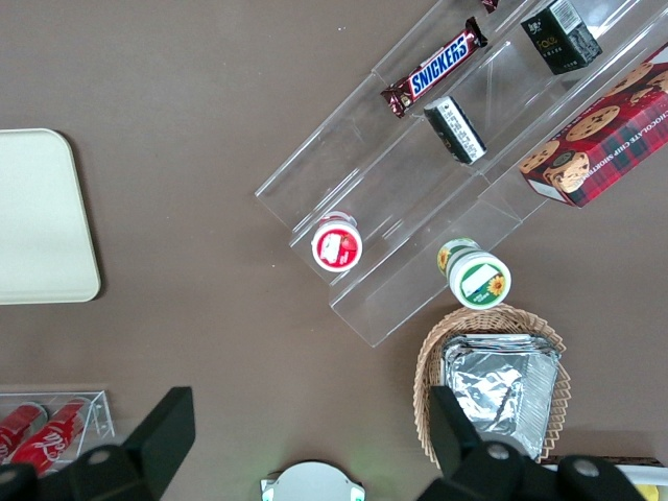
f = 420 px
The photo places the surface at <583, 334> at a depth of 65.2 centimeters.
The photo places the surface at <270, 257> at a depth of 61.4 centimeters.
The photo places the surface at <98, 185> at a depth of 58.5 centimeters.
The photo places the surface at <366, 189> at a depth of 58.6 centimeters.
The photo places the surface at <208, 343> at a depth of 65.6 centimeters.
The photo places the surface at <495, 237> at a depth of 48.0 centimeters.
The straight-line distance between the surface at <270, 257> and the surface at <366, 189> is 17.3 centimeters.
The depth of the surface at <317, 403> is 68.6 centimeters.
